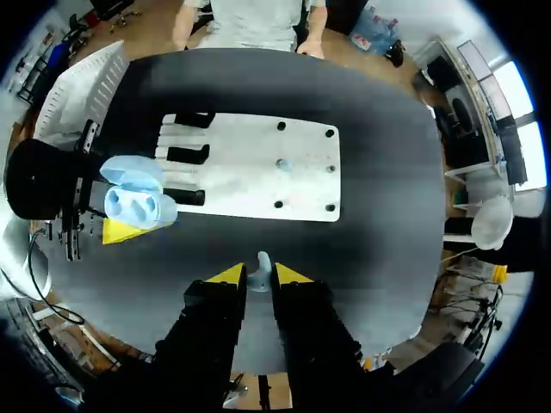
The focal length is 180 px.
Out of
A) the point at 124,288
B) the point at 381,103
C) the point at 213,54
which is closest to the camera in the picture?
the point at 124,288

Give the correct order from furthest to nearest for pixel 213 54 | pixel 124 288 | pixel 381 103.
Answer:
1. pixel 381 103
2. pixel 213 54
3. pixel 124 288

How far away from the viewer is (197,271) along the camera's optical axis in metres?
0.250

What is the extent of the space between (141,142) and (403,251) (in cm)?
54.3

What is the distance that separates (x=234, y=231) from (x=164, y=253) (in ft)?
0.396

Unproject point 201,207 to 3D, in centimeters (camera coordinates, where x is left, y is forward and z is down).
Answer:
(9.2, 25.2, 1.0)

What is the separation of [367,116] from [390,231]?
0.755ft

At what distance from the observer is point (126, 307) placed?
23.1 cm

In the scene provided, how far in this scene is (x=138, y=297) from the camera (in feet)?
0.774

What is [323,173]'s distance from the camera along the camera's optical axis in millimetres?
270

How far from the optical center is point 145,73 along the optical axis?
0.857ft

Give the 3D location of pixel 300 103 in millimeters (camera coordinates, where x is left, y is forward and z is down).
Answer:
(-60, 282, -169)

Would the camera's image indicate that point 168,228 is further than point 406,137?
No

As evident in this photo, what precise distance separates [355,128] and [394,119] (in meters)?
0.136

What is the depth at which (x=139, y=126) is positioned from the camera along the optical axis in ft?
0.837

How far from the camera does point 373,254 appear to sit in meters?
0.278

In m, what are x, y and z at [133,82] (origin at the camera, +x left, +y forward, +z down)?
(0.292, 0.258, -0.263)

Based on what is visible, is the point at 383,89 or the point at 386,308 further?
the point at 383,89

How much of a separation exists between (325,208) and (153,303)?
33.4cm

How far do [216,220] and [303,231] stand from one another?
0.426ft

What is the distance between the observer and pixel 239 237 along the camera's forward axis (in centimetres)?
26.0

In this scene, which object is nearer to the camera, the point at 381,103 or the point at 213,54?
the point at 213,54

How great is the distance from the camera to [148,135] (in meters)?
0.256
